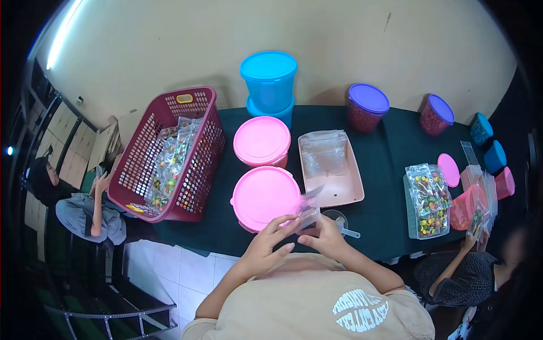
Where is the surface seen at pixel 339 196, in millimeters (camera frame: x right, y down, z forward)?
(272, 100, 683)

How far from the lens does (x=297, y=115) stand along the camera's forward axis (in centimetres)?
99.5

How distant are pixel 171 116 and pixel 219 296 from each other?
87.3 cm

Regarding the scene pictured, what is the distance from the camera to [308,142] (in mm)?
715

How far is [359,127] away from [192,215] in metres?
0.868

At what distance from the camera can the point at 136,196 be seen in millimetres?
632

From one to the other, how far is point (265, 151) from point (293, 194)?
190mm

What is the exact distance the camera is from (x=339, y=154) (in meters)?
0.704

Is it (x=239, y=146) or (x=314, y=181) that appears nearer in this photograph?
(x=239, y=146)

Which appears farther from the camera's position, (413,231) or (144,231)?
(144,231)

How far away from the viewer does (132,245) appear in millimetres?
1450

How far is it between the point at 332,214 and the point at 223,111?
0.820 metres

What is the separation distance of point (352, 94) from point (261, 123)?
1.445 feet

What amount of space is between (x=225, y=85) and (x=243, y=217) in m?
0.706

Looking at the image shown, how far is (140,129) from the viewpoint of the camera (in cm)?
63.5

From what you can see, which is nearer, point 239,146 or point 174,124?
point 239,146

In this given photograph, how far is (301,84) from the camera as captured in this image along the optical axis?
0.764m

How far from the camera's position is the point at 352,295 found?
19.7 cm

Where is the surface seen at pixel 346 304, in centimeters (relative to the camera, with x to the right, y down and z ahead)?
(10.7, 19.6, 18.5)

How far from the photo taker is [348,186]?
2.329 feet

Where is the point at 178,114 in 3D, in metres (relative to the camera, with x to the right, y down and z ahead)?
(-0.503, -0.306, 0.773)
